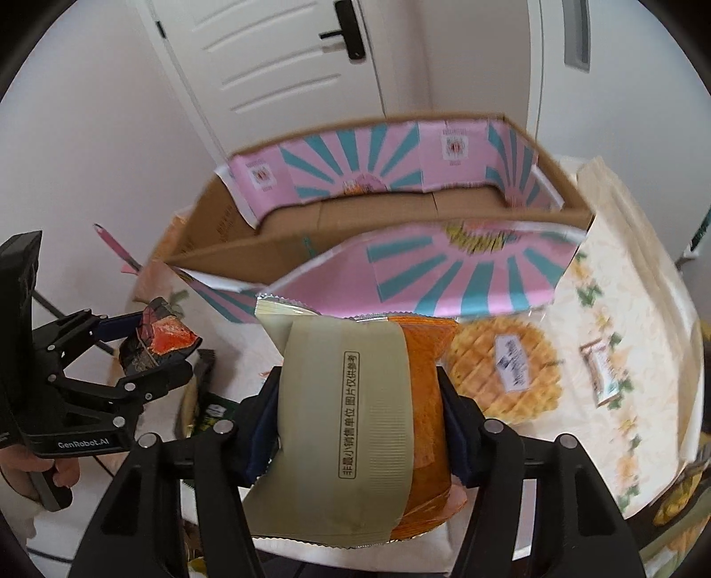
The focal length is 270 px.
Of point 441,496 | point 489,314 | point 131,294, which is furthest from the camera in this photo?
point 131,294

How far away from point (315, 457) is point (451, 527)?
0.457 feet

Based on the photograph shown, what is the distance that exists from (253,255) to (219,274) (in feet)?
0.127

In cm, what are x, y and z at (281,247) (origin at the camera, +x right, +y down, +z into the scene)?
(-4.5, -3.4, 15.9)

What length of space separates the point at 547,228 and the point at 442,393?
0.116 m

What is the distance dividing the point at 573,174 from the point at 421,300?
32.0 cm

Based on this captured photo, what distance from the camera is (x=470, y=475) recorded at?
0.201ft

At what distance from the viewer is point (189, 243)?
20.2cm

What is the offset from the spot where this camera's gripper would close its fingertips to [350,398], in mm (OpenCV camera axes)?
(-3, -6, -45)

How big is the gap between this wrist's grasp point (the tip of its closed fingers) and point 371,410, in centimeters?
4.8

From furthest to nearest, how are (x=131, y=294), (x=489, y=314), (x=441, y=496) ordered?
(x=131, y=294)
(x=489, y=314)
(x=441, y=496)

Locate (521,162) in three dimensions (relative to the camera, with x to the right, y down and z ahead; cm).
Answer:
(15.5, -13.2, 19.5)

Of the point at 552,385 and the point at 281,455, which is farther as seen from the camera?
the point at 552,385

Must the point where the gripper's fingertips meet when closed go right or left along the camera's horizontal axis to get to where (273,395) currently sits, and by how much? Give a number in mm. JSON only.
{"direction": "left", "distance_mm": 31}

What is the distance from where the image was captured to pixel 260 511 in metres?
0.069

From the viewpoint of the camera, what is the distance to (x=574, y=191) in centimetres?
13.1

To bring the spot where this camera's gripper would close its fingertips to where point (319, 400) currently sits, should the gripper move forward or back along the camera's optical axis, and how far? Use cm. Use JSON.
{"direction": "back", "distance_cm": 4.5}

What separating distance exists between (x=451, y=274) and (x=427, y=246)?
0.111ft

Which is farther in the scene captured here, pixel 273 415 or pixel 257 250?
pixel 257 250

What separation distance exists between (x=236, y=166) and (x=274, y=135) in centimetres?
94.7

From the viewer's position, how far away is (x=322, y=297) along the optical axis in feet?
0.650

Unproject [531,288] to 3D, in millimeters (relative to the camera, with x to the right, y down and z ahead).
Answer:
(136, -12, 180)

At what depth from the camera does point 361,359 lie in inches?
3.69

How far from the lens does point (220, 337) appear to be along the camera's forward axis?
0.834ft

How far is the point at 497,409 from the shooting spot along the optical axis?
0.456 ft

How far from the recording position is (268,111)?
88.5cm

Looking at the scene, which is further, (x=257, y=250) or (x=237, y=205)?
(x=237, y=205)
